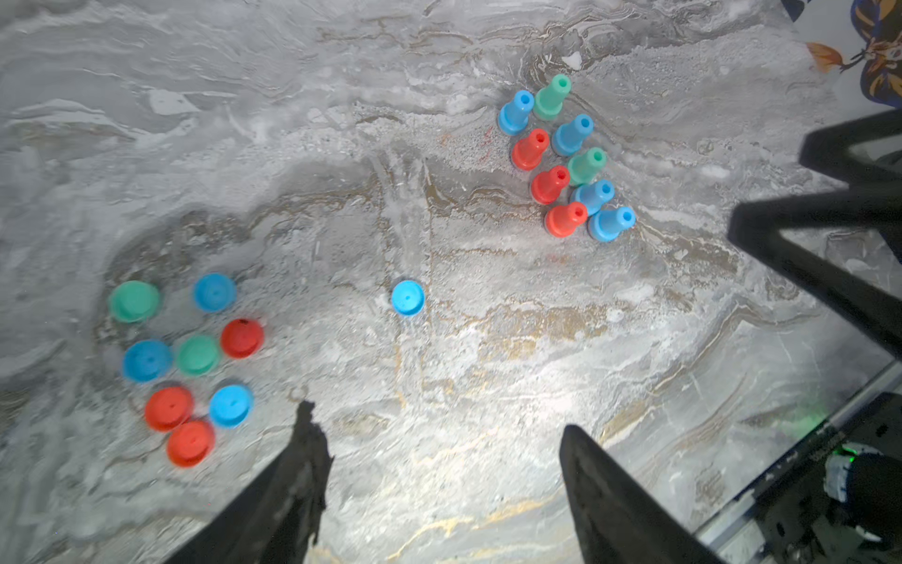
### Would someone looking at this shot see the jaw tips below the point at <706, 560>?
no

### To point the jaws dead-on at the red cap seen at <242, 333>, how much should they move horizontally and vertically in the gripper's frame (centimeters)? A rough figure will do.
left: 14, down: 6

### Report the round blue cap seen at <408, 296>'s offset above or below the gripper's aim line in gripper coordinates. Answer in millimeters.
down: 46

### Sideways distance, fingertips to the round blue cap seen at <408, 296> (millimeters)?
left: 28

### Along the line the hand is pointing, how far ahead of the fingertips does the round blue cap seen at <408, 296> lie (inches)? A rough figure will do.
6

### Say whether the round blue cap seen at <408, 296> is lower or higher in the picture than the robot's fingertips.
higher

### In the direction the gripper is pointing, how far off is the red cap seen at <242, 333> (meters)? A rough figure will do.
0.12

